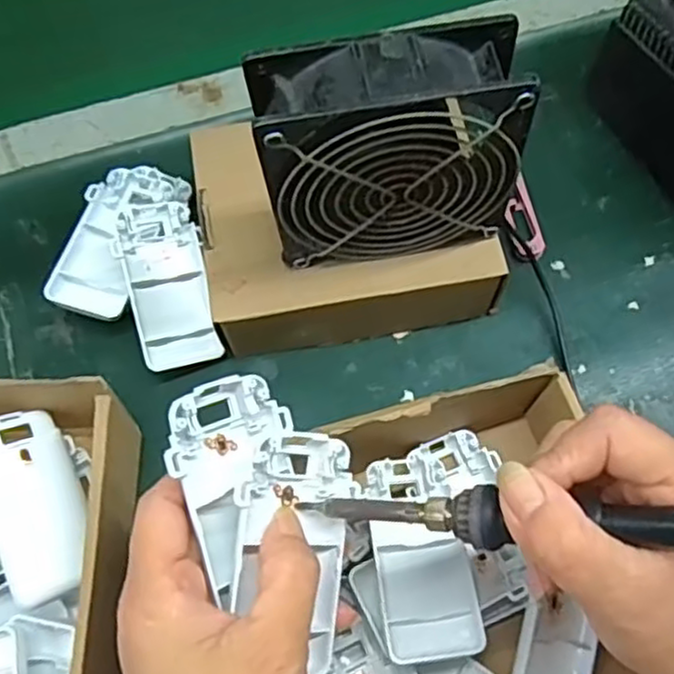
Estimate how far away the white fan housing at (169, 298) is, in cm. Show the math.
Edge pixels: (148, 204), (188, 367)
Physical size ≈ 9.7 cm
Apparent size = √((188 - 148)² + (367 - 204)²) = 168 px
Focal length ≈ 710 px
Depth = focal length × physical size / apparent size = 710 × 9.7 / 168 = 41.0 cm
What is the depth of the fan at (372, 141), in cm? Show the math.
Edge pixels: (253, 139), (540, 90)
Physical size ≈ 14.0 cm
Apparent size = √((540 - 253)² + (139 - 90)²) = 291 px
Depth = focal length × physical size / apparent size = 710 × 14.0 / 291 = 34.2 cm
